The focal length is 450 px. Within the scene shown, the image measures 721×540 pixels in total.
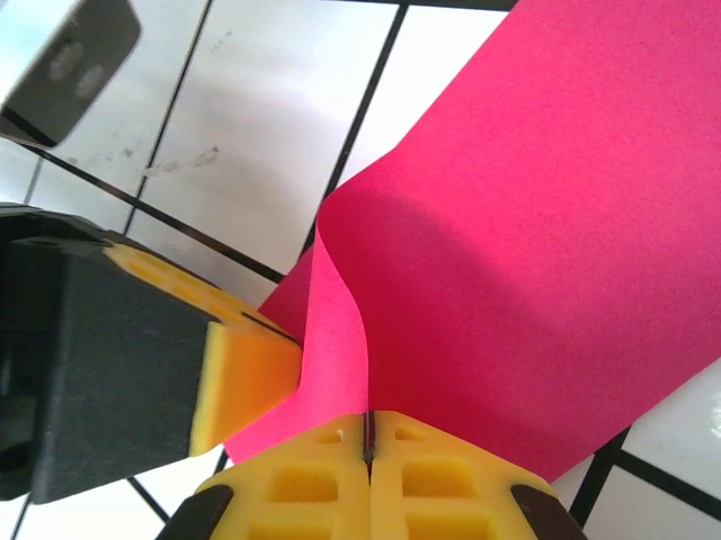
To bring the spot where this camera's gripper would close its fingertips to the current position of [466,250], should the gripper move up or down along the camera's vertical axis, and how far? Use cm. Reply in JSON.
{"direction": "up", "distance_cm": 4.1}

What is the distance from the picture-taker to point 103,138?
0.221m

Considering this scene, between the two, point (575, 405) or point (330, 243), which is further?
point (330, 243)

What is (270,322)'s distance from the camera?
0.477 ft

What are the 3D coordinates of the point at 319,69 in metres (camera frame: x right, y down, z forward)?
(-0.014, -0.073, 0.156)

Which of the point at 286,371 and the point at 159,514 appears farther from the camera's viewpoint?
the point at 159,514

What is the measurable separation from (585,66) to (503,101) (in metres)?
0.021

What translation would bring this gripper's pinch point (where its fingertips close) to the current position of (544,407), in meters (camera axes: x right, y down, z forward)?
(0.042, -0.003, 0.011)

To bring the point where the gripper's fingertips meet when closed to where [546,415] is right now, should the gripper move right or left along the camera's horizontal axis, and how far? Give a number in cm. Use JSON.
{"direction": "right", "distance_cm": 4.2}

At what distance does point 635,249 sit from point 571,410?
0.130 feet

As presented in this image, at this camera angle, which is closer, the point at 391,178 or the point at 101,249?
the point at 101,249

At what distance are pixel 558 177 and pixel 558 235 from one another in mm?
15

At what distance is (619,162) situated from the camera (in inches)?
4.10

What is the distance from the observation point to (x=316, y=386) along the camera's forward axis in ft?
0.423

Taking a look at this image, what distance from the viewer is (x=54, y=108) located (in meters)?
0.105

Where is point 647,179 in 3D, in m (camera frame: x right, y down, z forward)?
(0.066, -0.022, 0.101)

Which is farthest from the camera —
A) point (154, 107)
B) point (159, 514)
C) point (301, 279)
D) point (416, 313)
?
point (154, 107)

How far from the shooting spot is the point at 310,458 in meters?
0.071

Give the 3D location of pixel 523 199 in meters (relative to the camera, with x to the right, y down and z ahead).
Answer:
(0.042, -0.019, 0.114)

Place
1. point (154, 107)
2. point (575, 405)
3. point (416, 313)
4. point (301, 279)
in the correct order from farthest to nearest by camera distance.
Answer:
point (154, 107) → point (301, 279) → point (416, 313) → point (575, 405)

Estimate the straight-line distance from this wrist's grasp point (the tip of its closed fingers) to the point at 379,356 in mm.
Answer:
35

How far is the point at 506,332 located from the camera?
0.111 m

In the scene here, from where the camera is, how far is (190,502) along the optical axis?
0.061 meters

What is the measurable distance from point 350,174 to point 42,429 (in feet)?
0.347

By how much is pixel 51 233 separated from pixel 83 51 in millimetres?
47

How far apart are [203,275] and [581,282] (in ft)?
0.430

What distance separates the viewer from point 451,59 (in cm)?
13.1
